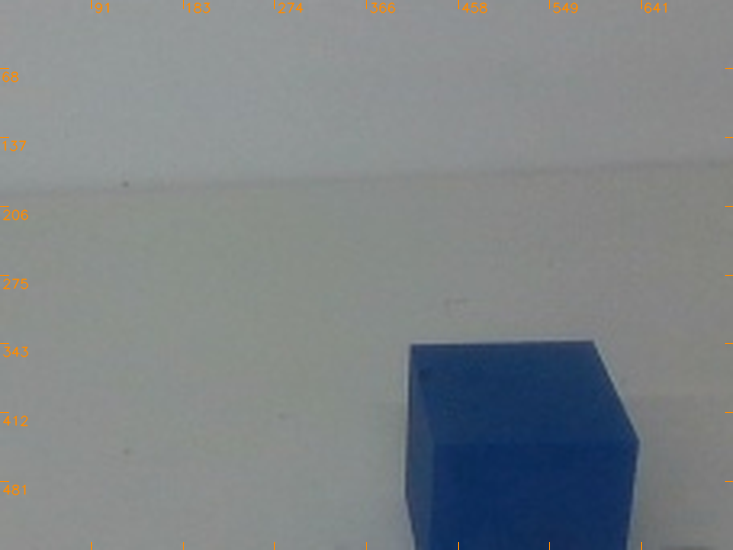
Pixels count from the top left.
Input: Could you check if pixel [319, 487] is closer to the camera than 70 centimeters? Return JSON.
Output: {"result": true}
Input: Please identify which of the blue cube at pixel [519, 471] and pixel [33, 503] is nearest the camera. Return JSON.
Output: {"result": "blue cube at pixel [519, 471]"}
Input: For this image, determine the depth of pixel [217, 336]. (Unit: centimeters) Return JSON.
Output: {"result_cm": 52.7}
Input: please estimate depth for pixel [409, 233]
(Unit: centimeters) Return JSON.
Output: {"result_cm": 60.7}
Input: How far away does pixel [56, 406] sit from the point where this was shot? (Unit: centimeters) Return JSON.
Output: {"result_cm": 48.1}
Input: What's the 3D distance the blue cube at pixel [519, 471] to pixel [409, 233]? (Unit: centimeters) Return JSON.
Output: {"result_cm": 24.3}
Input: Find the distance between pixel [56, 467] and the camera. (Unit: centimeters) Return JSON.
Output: {"result_cm": 44.7}
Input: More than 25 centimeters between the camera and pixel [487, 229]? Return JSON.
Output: {"result": true}
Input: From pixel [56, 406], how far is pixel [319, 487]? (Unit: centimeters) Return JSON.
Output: {"result_cm": 10.0}
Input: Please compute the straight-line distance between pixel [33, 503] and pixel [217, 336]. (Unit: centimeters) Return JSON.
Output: {"result_cm": 11.6}
